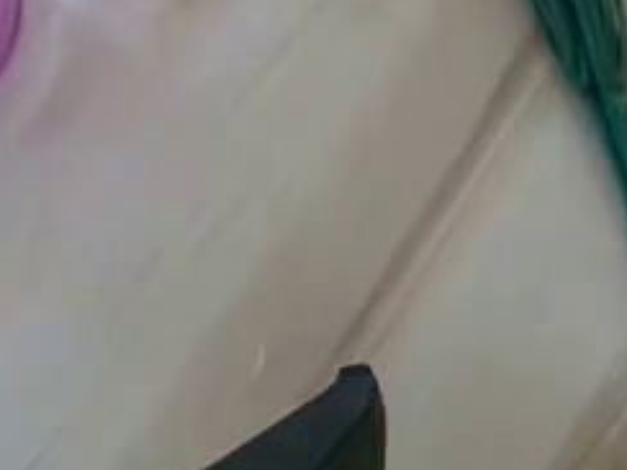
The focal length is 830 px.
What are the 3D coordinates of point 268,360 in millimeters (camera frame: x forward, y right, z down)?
(205, -10, 30)

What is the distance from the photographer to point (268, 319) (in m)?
0.207

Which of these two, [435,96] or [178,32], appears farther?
[178,32]

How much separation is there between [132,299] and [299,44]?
0.077 meters

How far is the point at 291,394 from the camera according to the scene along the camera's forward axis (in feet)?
0.659

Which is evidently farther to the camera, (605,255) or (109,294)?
(109,294)

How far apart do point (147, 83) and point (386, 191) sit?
0.236 feet

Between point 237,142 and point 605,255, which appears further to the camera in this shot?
point 237,142

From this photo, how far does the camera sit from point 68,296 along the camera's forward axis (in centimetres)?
22.4

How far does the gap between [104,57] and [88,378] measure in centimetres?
8.5

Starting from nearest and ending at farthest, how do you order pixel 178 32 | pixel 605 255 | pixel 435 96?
pixel 605 255 < pixel 435 96 < pixel 178 32

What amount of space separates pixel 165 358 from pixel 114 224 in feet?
0.124

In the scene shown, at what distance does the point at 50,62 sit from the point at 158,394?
0.314ft

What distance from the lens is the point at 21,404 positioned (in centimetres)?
22.1

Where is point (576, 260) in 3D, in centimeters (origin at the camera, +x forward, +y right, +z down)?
(18.7, 6.1, 0.6)

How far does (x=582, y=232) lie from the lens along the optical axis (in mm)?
188

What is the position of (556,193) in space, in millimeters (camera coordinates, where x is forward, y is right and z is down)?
(192, 58, -10)

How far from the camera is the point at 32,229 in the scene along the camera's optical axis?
0.761 ft

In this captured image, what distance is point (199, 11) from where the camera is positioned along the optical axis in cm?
23.3

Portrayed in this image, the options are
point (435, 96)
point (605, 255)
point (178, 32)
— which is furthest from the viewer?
point (178, 32)

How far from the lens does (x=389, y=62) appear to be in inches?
8.38

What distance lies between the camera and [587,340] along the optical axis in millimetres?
183

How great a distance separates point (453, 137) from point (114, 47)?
0.315 feet
